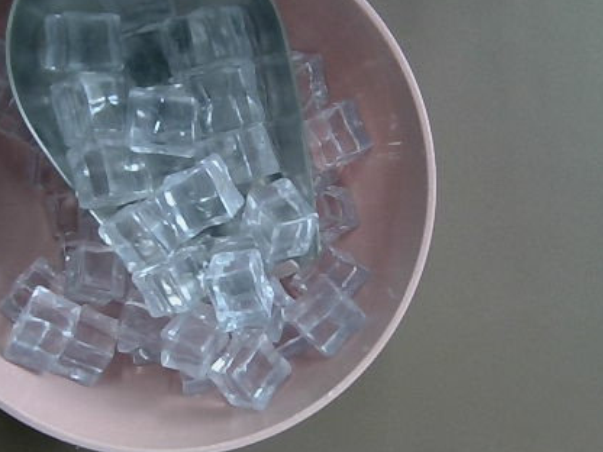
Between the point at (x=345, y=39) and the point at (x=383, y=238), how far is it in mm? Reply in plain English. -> The point at (x=383, y=238) and the point at (x=345, y=39) sit about 84 mm from each other.
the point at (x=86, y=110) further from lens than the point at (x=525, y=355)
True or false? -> false
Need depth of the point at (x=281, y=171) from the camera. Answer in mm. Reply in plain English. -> Looking through the camera, the point at (x=281, y=171) is about 264 mm away.
